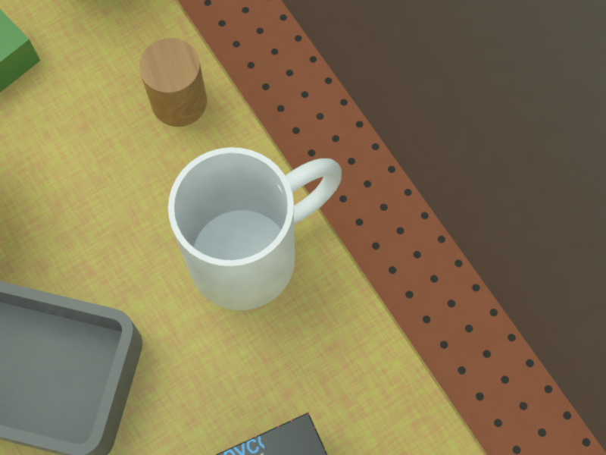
Could you check which is nearer to the camera, point (413, 7) or point (132, 135)? Answer in a sentence.
Point (413, 7) and point (132, 135) differ in depth, and the closer of them is point (132, 135).
Which is farther from the spot the photo was taken from, the mug near (243, 222) or point (256, 160)? Answer in a sentence.
Of the mug near (243, 222) and point (256, 160), the one with the larger depth is the mug near (243, 222).
Compute the depth of point (10, 440) in camera coordinates. Answer in a sentence.
Along the camera's viewing axis, point (10, 440) is 56.2 cm out.
What is the Euclidean distance between the mug near (243, 222) and the cylinder near (173, 82)? Answer in a sentence.
A string stretched from the mug near (243, 222) to the cylinder near (173, 82) would measure 9.4 cm.
Depth reading at the cylinder near (173, 82)? Answer in a sentence.
The distance between the camera and the cylinder near (173, 82) comes out to 60.4 cm.
